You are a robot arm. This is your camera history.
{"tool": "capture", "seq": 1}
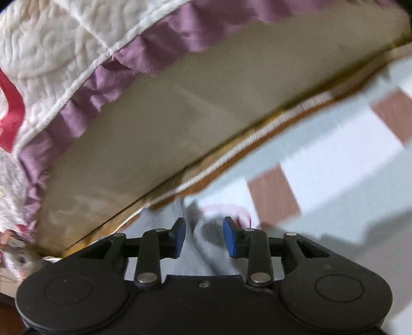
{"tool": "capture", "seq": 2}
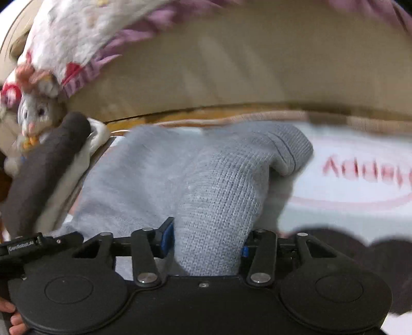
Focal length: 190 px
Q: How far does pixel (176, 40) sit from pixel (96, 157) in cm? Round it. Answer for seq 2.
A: 34cm
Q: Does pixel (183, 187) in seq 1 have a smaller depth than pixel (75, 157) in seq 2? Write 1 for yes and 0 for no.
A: 1
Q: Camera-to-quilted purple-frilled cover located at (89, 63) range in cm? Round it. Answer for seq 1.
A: 14cm
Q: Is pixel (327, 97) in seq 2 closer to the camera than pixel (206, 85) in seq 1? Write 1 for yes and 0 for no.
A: 0
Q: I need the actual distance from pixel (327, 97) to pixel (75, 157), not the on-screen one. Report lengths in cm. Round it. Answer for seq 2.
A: 53cm
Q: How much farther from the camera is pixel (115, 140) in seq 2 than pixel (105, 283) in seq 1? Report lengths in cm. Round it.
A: 40cm
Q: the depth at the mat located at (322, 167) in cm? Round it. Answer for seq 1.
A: 17cm
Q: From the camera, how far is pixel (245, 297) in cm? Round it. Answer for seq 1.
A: 5cm
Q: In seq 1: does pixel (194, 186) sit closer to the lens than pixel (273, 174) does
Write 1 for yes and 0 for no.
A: 0
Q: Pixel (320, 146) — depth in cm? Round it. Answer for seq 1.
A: 18cm
